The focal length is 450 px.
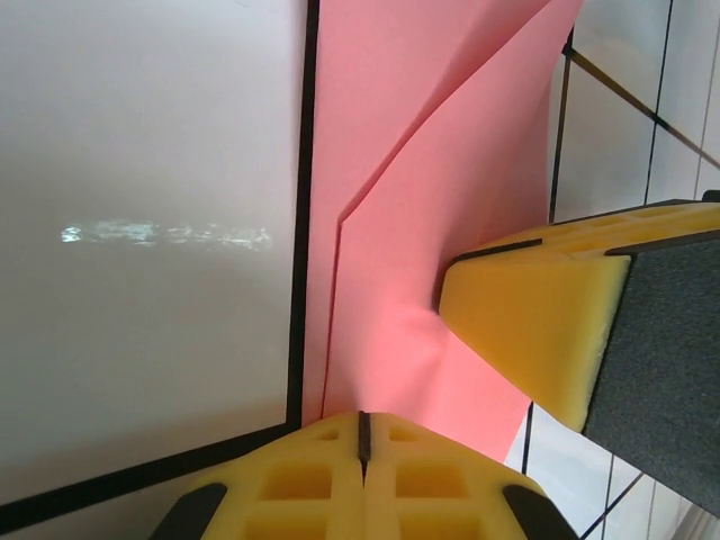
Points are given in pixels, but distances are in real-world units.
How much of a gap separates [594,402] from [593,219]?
2.02 inches

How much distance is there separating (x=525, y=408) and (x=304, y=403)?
9.5cm

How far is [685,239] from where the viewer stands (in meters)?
0.077

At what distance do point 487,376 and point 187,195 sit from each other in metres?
0.100

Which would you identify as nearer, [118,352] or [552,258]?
[118,352]

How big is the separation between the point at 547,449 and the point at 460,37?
0.148 metres

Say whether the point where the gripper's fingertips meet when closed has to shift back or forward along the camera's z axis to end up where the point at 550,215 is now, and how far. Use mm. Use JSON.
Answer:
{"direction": "forward", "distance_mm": 53}

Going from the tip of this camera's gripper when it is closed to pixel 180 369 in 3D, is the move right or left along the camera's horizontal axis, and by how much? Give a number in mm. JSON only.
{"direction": "left", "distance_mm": 29}

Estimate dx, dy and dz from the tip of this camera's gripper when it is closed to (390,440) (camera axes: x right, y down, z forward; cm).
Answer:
(0.4, -0.4, -1.4)

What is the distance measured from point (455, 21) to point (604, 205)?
113 millimetres

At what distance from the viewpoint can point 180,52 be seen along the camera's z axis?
6.2 cm

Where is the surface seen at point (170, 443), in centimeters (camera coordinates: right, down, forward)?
(-2.9, 2.6, 6.8)

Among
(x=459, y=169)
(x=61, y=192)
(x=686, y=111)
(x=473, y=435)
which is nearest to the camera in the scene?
(x=61, y=192)

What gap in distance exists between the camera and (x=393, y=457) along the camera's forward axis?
72mm

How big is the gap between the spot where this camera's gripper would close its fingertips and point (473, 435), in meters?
0.050

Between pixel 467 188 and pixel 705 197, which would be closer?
pixel 467 188

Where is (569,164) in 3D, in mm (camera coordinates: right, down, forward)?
(72, -37, 151)

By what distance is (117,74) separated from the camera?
0.057 meters

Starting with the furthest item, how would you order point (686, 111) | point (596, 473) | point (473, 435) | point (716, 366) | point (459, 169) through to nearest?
point (686, 111) → point (596, 473) → point (473, 435) → point (459, 169) → point (716, 366)

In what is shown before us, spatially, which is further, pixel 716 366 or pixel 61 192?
pixel 716 366

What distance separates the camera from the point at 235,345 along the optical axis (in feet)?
0.243

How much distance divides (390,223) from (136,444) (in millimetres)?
61

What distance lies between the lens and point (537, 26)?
0.124m

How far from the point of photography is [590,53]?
15.2 centimetres

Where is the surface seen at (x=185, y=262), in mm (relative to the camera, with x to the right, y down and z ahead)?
(-26, -1, 67)

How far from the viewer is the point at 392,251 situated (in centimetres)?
9.6

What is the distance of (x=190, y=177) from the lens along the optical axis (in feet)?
0.215
